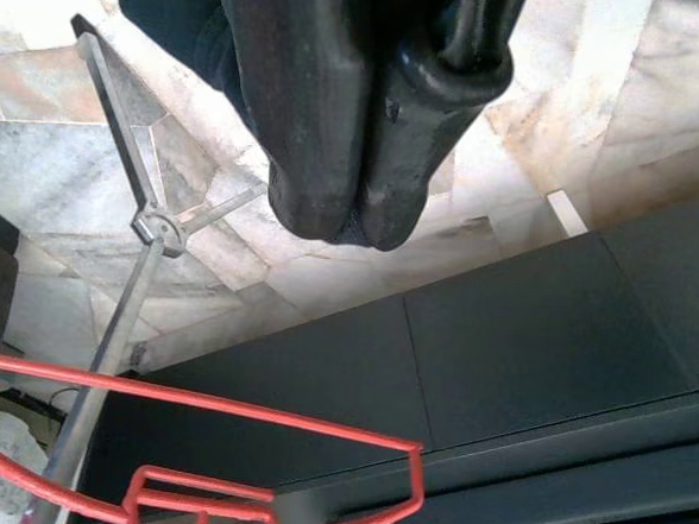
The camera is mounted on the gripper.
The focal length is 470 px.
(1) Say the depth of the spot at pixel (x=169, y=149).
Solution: About 32.1 in.
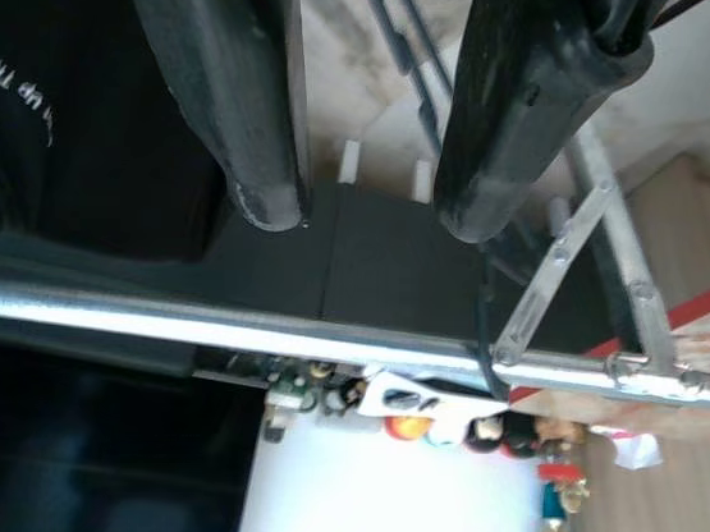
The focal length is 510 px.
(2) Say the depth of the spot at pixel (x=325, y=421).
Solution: About 46.0 in.
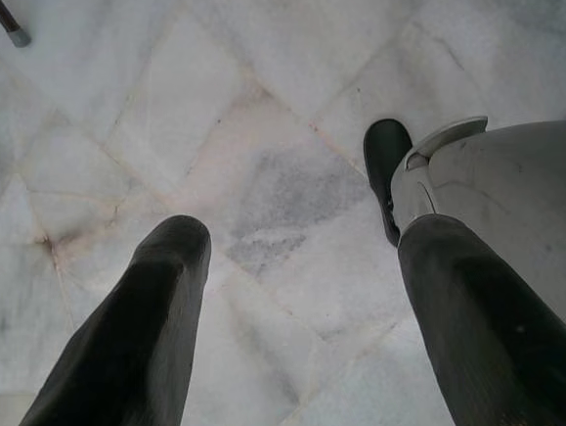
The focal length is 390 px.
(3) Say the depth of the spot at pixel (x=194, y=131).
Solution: About 23.2 in.
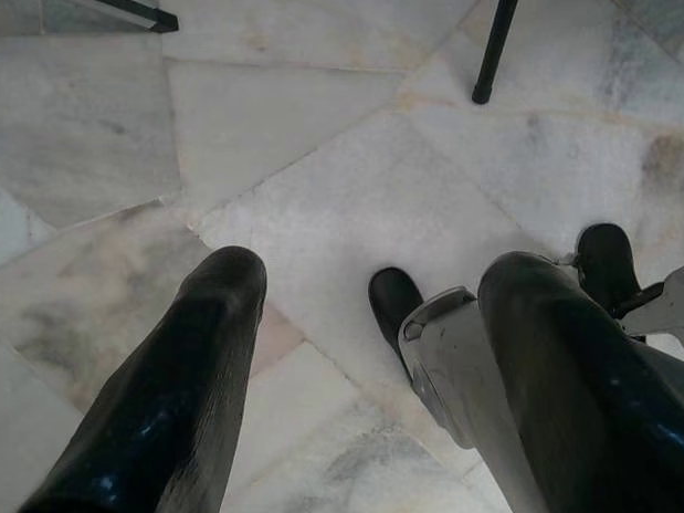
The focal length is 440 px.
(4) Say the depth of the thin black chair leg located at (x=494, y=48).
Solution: About 19.8 in.
